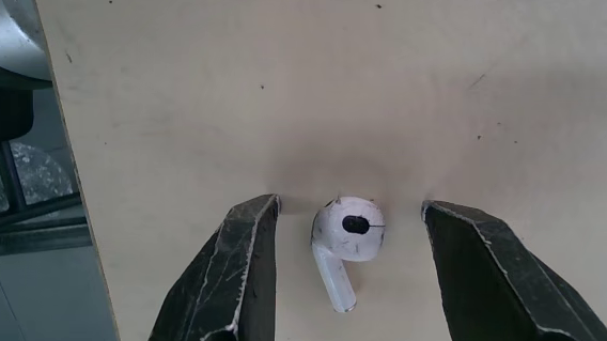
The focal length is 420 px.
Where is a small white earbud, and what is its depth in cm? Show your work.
Position in the image: (345, 237)
Edges: (325, 284), (362, 197)
Size in the image = √((362 − 325)² + (284 − 197)²) = 95 px
True size ≈ 2.3 cm
Depth = focal length × true size ÷ size in the image = 420 × 2.3 ÷ 95 = 10.2 cm
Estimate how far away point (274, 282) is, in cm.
8.5
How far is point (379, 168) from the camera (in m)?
0.095
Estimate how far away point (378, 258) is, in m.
0.100
